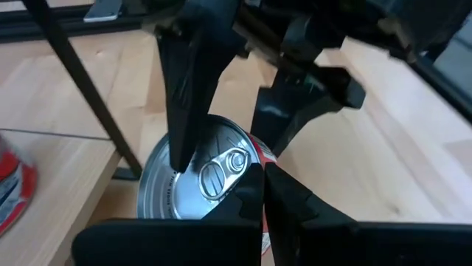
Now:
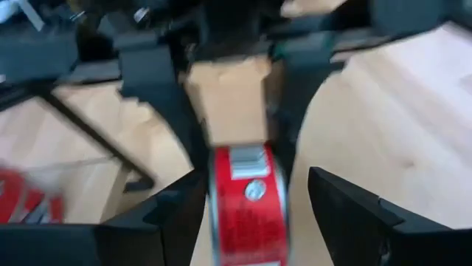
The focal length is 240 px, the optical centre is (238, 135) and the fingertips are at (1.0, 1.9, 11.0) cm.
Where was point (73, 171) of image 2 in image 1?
[54, 139]
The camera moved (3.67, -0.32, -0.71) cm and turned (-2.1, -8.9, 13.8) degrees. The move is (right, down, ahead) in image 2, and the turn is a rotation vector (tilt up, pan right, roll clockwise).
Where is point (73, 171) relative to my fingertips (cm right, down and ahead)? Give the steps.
Same point in image 1: (54, 139)
Lens distortion: small
Corrected for the turn = (54, 139) rotated by (2.1, 8.9, -13.8) degrees = (112, 166)
Shift in x = 112 − 73 = 39 px
Pixels from centre = 112 − 238 = -126 px
Depth = (focal length × move right − pixels from centre × move ahead) ÷ shift = (240 × 3.67 − (-126) × (-0.71)) ÷ 39 = (880.8 − 89.46) ÷ 39 = 791.34 ÷ 39 = 20.3 cm
Right of the camera ≈ -14.1 cm
Down from the camera ≈ 3.0 cm
Offset = (right, down, depth) − fingertips = (-14.1, 3.0, 20.3) − (1.0, 1.9, 11.0) = (-15.1, 1.1, 9.3) cm
Between the fingers? no
